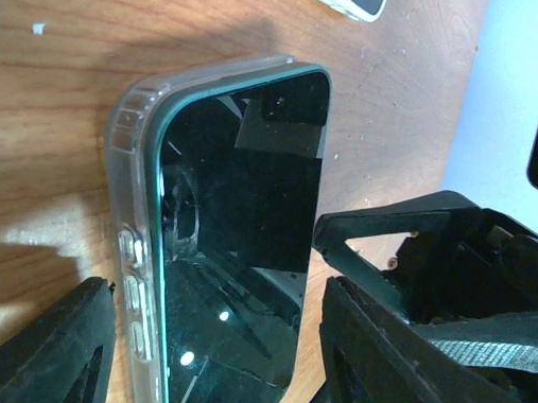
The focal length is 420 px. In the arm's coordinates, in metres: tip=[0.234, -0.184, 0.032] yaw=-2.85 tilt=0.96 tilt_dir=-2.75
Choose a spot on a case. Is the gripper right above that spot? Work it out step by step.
Case: at (141, 117)
Spot straight below the gripper: (190, 289)
Gap right in the image ≈ -0.007 m
Gap up in the image ≈ 0.043 m
Image right, in the arm's axes = (cos(yaw), sin(yaw)) = (cos(-2.85), sin(-2.85)) = (-0.958, -0.287)
Image up, in the arm's axes = (-sin(yaw), cos(yaw)) = (0.287, -0.958)
Move = gap right × image right + gap up × image up = -0.007 × (-0.958, -0.287) + 0.043 × (0.287, -0.958) = (0.019, -0.039) m
Goal = tip + move = (0.234, -0.184) + (0.019, -0.039) = (0.253, -0.223) m
Length of the move = √(0.019² + (-0.039)²) = 0.043 m
Lined up (within 0.02 m)? 0.043 ≥ 0.02, so no
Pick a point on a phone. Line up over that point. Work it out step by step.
Phone: at (213, 150)
Spot straight below the gripper: (190, 289)
Gap right in the image ≈ 0.009 m
Gap up in the image ≈ 0.033 m
Image right, in the arm's axes = (cos(yaw), sin(yaw)) = (cos(-2.85), sin(-2.85)) = (-0.958, -0.287)
Image up, in the arm's axes = (-sin(yaw), cos(yaw)) = (0.287, -0.958)
Move = gap right × image right + gap up × image up = 0.009 × (-0.958, -0.287) + 0.033 × (0.287, -0.958) = (0.001, -0.034) m
Goal = tip + move = (0.234, -0.184) + (0.001, -0.034) = (0.235, -0.218) m
Length of the move = √(0.001² + (-0.034)²) = 0.034 m
Lined up already (within 0.02 m)? 0.034 ≥ 0.02, so no
